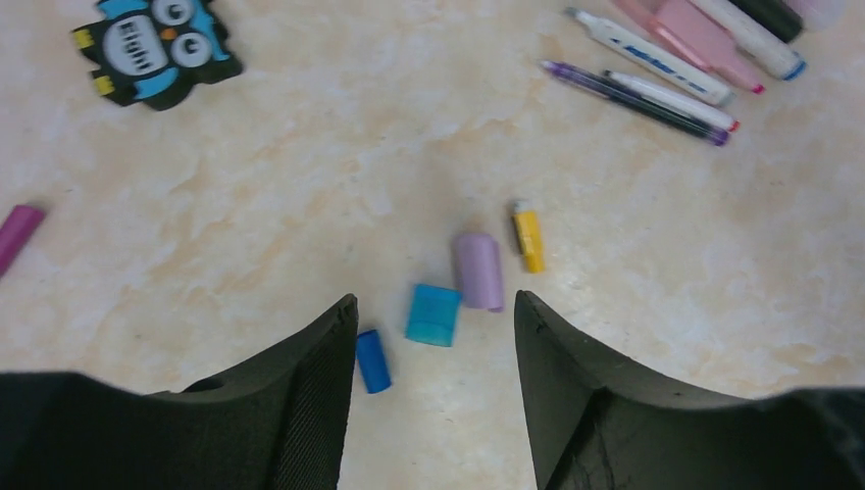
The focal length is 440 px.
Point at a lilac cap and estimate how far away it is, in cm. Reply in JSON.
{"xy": [481, 283], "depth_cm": 23.2}
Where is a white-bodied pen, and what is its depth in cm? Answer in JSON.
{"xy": [679, 102], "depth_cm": 25.7}
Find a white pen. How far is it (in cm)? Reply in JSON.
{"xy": [608, 33], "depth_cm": 25.3}
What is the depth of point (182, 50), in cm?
22.2
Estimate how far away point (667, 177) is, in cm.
26.4
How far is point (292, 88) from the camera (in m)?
0.24
